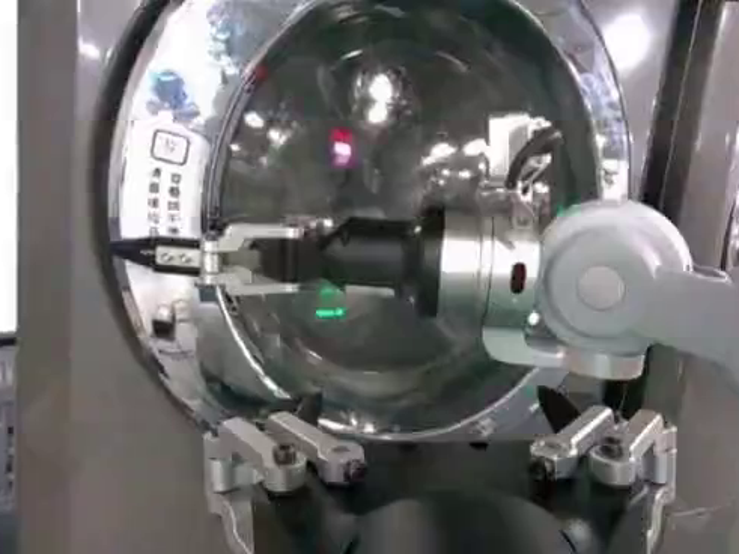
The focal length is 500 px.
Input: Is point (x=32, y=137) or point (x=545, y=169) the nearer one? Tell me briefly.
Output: Point (x=32, y=137) is nearer the lens.
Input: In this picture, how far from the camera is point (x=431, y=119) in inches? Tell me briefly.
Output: That's 19.6 in.
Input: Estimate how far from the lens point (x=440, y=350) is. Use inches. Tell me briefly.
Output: Roughly 21.9 in from the viewpoint.
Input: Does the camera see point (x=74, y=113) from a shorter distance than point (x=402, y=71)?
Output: yes
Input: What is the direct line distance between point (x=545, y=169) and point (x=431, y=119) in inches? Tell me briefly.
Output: The distance is about 5.3 in.
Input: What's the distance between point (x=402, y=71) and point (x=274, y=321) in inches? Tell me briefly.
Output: It comes to 10.7 in.
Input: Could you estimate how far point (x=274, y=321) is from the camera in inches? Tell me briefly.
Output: Estimated at 19.0 in.
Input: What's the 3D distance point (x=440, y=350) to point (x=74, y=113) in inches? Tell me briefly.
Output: I get 15.8 in.
